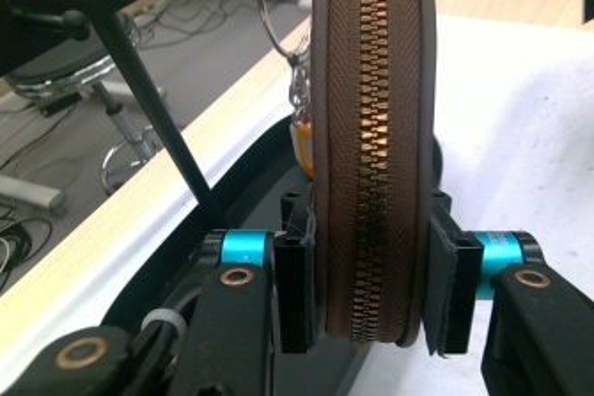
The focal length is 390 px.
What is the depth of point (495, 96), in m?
0.35
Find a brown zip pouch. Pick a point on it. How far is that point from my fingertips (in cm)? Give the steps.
Where the fingertips would meet: at (360, 238), depth ≈ 11.4 cm
Brown zip pouch: at (369, 167), depth ≈ 8.6 cm
Ahead = object depth − fingertip depth = 8.6 − 11.4 = -2.8 cm
Right of the fingertips ≈ 0.0 cm
Down from the fingertips ≈ -1.8 cm
Distance = √(ahead² + right² + down²) = √((-2.8)² + 0.0² + (-1.8)²) = 3.3 cm
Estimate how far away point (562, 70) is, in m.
0.35
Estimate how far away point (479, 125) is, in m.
0.33
